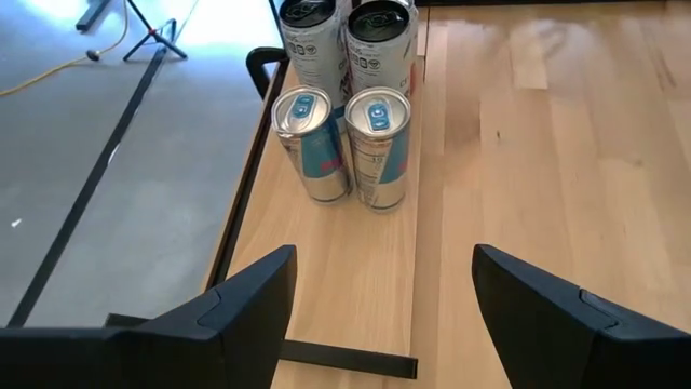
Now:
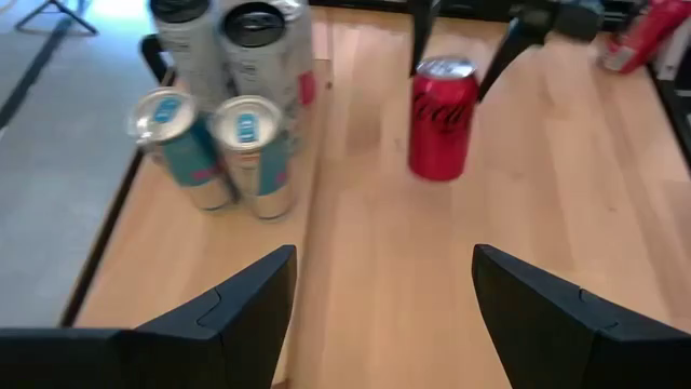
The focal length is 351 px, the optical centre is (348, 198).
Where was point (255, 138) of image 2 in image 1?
[387, 126]
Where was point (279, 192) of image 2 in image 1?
[399, 180]
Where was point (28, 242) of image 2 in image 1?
[136, 243]
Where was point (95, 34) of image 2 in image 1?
[185, 58]
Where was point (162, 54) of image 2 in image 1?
[266, 66]
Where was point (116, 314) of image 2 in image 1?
hidden
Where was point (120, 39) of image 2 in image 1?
[205, 61]
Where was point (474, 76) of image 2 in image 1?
moved
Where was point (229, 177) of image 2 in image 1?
[347, 169]
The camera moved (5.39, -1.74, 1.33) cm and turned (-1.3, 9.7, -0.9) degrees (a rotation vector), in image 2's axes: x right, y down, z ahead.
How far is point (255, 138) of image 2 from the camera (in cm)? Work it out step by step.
In image 1: (387, 126)
Lens distortion: small
Without the rotation = (387, 126) rotated by (1.3, -9.7, 0.9) degrees = (329, 118)
Parallax in x = 329 - 255 = 74 px
Pixels from centre = 329 - 348 = -19 px
Depth = (focal length * move right - pixels from centre * move ahead) / parallax = (351 * 5.39 - (-19) * 1.33) / 74 = (1891.89 - (-25.27)) / 74 = 1917.16 / 74 = 25.9 cm
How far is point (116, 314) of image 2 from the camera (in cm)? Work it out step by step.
In image 1: hidden, so can't triangulate
Depth by eye ≈ 31.9 cm
